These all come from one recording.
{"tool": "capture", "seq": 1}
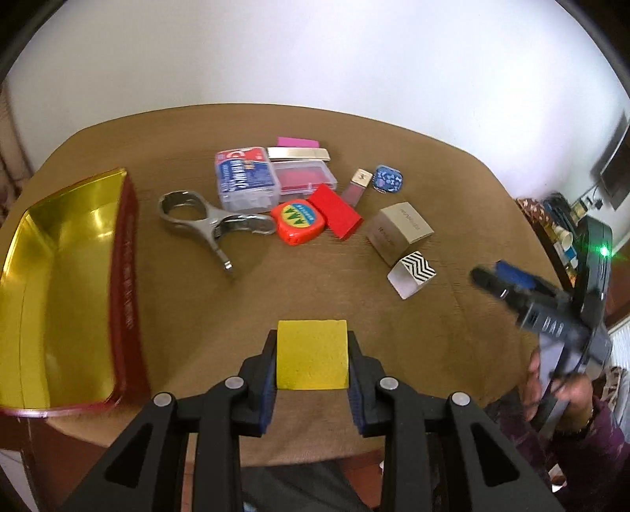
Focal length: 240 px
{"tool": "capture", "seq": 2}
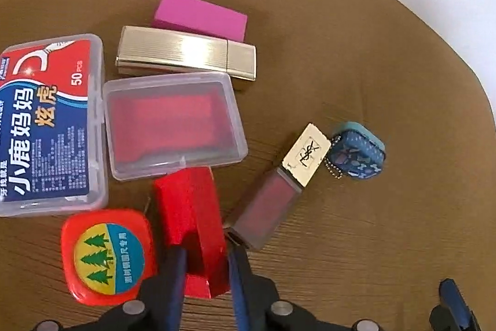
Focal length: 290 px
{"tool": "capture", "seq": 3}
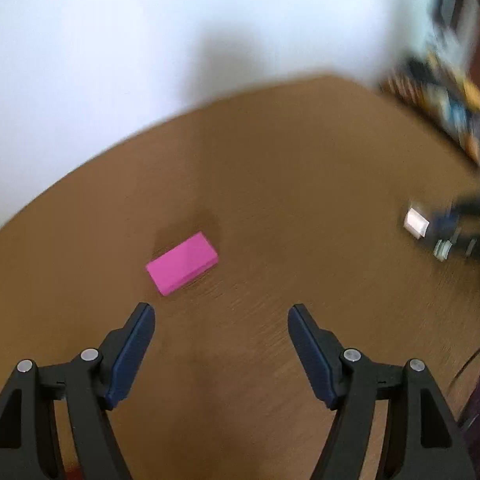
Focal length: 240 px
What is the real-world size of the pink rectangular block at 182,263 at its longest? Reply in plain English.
Around 67 millimetres, longest side.
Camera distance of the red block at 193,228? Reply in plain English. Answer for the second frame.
125 millimetres.
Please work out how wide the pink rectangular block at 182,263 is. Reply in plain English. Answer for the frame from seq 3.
It measures about 37 millimetres.
